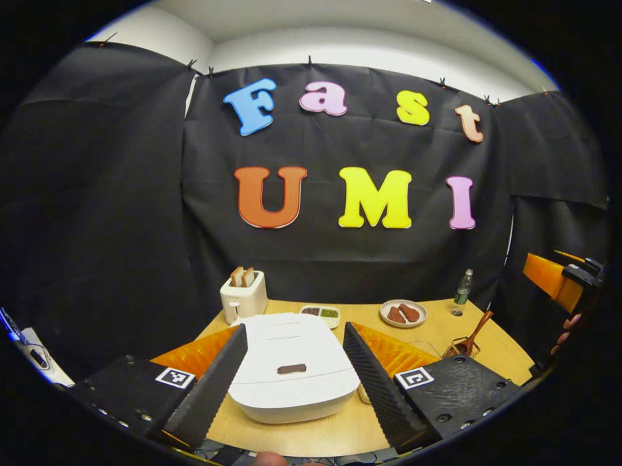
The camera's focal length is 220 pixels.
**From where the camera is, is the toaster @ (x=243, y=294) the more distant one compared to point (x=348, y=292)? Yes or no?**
No.

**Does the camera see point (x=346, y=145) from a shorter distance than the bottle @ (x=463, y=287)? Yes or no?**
No.

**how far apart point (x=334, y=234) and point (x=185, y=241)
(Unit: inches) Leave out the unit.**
26.7

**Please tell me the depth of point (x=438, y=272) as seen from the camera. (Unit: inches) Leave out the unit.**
34.1

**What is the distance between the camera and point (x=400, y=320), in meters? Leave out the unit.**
0.640

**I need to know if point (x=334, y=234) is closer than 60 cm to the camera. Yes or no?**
No.

